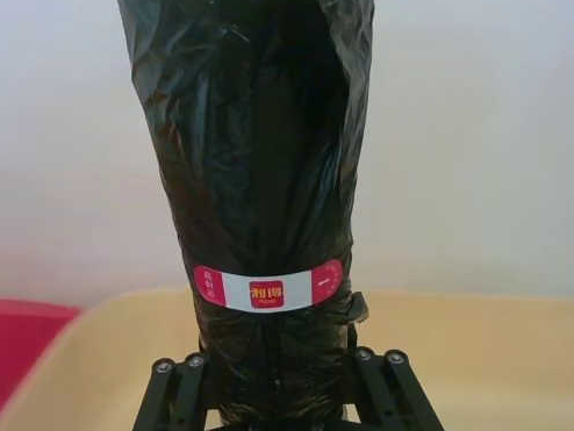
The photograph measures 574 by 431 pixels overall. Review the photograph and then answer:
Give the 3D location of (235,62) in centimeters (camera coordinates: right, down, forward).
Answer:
(-0.9, -2.6, 7.9)

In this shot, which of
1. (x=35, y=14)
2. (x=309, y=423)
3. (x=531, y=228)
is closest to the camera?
(x=309, y=423)

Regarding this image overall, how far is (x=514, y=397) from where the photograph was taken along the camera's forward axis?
31.0cm

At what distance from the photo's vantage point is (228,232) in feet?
0.316

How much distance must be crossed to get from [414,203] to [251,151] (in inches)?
10.59

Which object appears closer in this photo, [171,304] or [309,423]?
[309,423]

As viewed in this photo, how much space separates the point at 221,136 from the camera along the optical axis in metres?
0.085

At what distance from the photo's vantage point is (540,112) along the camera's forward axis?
0.989ft

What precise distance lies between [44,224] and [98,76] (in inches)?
5.44

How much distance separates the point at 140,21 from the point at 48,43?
257 millimetres

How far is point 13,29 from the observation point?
28.9 centimetres

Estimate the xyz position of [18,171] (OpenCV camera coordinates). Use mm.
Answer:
(-207, -34, 340)

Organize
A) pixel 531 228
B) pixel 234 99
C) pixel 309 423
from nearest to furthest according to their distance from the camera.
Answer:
pixel 234 99 < pixel 309 423 < pixel 531 228

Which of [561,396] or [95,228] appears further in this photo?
[95,228]

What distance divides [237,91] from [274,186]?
2.0cm

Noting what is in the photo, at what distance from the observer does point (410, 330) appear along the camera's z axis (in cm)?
30.6

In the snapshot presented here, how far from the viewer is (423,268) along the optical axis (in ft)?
1.185

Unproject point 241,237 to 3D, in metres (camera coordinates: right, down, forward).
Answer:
(-0.010, 0.005, 0.096)

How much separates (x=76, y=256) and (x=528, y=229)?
0.356 meters

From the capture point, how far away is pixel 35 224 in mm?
363

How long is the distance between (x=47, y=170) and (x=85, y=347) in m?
0.145

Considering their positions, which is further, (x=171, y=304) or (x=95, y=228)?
(x=95, y=228)

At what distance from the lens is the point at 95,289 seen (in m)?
0.391
